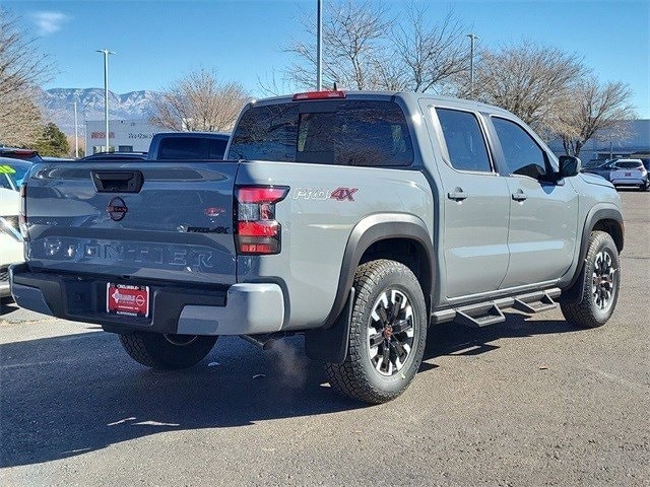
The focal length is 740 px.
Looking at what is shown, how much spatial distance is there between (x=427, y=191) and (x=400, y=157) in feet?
1.23

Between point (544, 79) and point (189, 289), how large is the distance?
110ft

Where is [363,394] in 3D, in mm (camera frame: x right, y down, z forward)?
(235, 931, 4539)

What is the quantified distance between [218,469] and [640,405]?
2762 millimetres

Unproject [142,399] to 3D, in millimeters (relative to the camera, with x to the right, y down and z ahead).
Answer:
(-1214, 1038, 4898)

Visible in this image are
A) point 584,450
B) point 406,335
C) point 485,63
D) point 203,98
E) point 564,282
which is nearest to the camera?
point 584,450

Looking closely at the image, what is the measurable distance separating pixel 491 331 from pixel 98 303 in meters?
3.95

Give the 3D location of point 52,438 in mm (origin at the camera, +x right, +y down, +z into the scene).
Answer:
(-1551, 1112, 4184)

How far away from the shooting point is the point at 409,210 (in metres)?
4.71

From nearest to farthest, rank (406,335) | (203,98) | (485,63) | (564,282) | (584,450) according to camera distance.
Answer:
(584,450) < (406,335) < (564,282) < (485,63) < (203,98)

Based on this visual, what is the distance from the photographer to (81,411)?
466cm

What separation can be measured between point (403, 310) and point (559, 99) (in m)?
33.4

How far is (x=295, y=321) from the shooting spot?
404 centimetres

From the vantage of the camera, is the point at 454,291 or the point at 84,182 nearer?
the point at 84,182

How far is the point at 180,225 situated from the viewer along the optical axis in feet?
13.1

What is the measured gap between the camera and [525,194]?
19.3 ft

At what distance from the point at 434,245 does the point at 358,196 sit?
34.4 inches

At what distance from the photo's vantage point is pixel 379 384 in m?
4.57

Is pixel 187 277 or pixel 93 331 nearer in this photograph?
pixel 187 277

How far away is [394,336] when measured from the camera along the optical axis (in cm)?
477

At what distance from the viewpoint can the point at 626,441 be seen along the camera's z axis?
13.5ft

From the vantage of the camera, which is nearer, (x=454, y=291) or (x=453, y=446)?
(x=453, y=446)

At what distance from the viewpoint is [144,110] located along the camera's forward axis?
62938 mm
